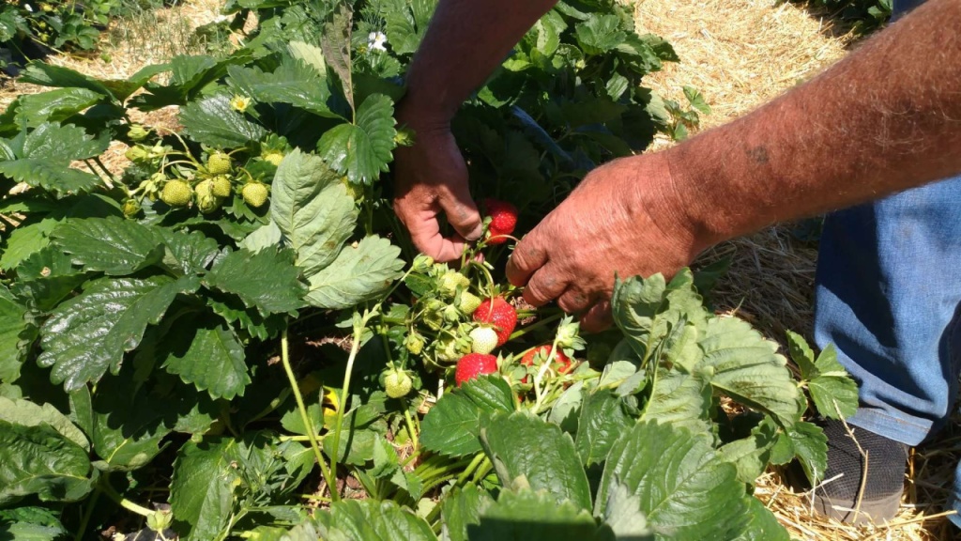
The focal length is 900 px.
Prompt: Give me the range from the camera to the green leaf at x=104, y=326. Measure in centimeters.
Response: About 56.3cm

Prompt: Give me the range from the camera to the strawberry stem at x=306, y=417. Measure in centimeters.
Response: About 64.0cm

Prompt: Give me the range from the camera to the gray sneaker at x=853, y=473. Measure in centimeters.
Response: About 76.1cm

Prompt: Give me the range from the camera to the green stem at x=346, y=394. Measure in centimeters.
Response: About 64.4cm

